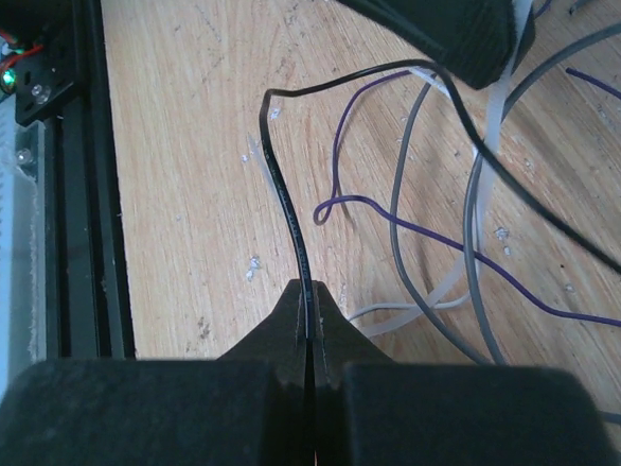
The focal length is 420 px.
1. Give me the range from the camera to point x=167, y=22. A rough figure will do.
0.30 m
2. Looking at this photo, what's the depth of point x=563, y=324? A rough figure will do.
0.14 m
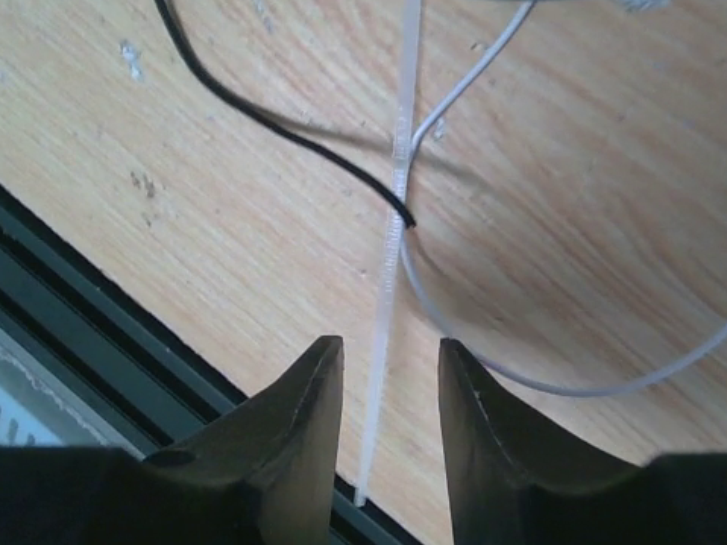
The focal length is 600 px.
3. Give me the range from the camera to point x=361, y=351. A rough figure will do.
0.18 m
4. Looking at this photo, what's the depth of point x=624, y=222? A rough figure will do.
0.13 m
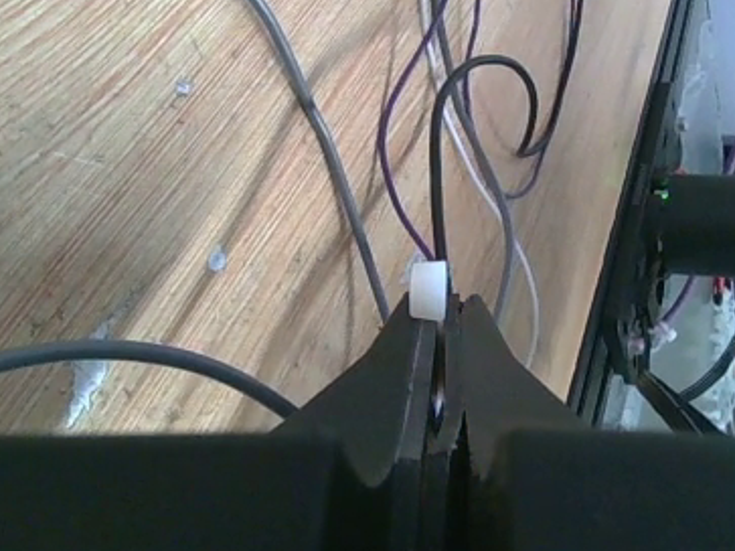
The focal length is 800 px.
5. Give me the range from the camera to point x=268, y=130. A rough figure will do.
0.18 m
6. Looking at this photo, what's the depth of point x=592, y=173? A rough figure will do.
0.40 m
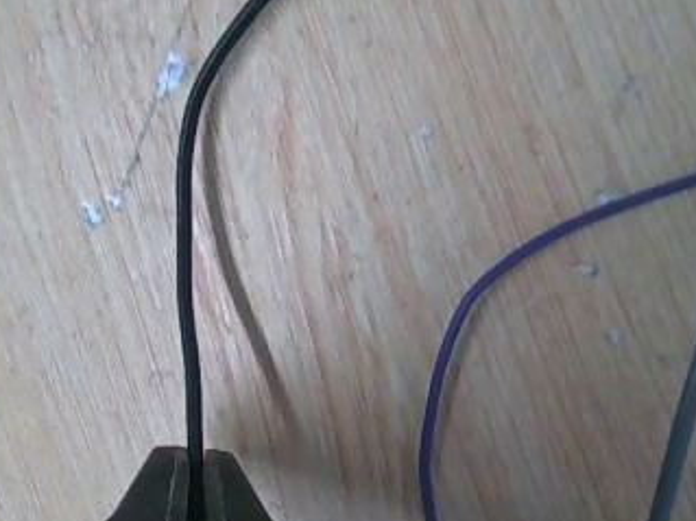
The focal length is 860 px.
7. Give me the range from the camera to point x=627, y=493. A rough figure will do.
0.14 m
8. Looking at this photo, what's the depth of point x=365, y=77? A rough figure will do.
0.14 m
